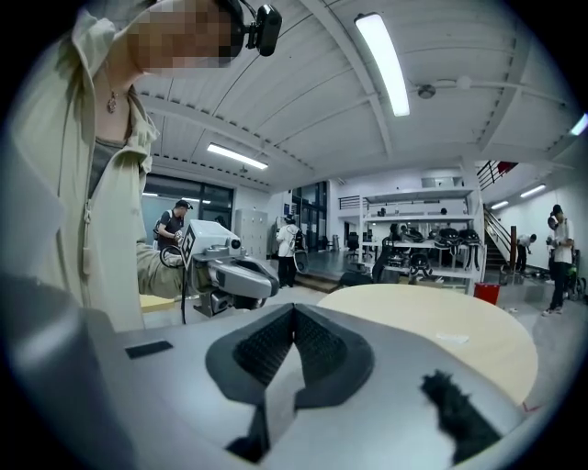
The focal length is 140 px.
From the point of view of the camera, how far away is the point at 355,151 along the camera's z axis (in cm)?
249.8

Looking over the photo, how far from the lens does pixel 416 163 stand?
85.83 inches

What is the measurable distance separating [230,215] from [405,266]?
14.416 ft

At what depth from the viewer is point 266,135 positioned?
2138 mm

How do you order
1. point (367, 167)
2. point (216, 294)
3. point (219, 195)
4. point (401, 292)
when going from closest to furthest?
1. point (216, 294)
2. point (401, 292)
3. point (367, 167)
4. point (219, 195)

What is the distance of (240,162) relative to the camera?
9.916 ft

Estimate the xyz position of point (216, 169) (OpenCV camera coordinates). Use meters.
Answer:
(-2.121, -1.751, 3.228)

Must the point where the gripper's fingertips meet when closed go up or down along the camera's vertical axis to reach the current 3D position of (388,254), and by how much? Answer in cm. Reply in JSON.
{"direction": "down", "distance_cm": 21.8}

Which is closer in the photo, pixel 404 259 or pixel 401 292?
pixel 401 292

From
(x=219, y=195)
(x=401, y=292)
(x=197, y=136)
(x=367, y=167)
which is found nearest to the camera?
(x=401, y=292)

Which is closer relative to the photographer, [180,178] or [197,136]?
[197,136]

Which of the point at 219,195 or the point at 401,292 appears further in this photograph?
the point at 219,195

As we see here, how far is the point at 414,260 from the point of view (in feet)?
5.734

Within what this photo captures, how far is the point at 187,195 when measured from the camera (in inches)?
122.81

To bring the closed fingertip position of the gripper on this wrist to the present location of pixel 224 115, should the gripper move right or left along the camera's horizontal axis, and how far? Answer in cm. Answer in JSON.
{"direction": "left", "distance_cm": 105.7}

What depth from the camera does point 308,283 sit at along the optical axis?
9.195ft

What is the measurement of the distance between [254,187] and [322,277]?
3.298m

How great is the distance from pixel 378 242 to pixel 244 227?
10.282ft

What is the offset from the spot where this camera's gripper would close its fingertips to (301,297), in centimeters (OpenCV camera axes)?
(12.3, 109.6, 227.0)

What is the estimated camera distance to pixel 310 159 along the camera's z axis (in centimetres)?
292.9

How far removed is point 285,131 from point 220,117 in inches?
42.84

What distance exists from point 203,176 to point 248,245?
220.7cm

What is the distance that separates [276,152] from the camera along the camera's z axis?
2.508m

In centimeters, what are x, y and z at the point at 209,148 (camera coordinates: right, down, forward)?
(-139.4, -141.0, 183.7)

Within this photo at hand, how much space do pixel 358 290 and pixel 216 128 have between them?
2702 mm

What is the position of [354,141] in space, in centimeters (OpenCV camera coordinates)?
(110.8, -175.3, 221.8)

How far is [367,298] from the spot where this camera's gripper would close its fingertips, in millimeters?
775
